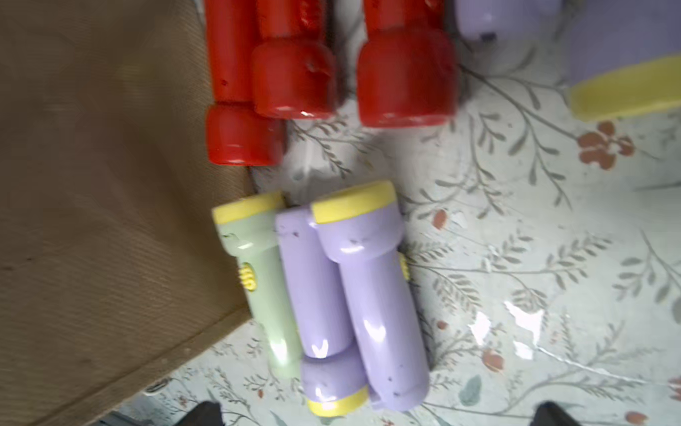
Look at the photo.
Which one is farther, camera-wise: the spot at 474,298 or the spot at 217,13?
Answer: The spot at 217,13.
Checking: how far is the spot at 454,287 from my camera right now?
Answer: ~18.4 cm.
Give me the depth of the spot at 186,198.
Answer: ~24.8 cm.
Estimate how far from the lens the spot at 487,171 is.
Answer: ~16.2 cm.
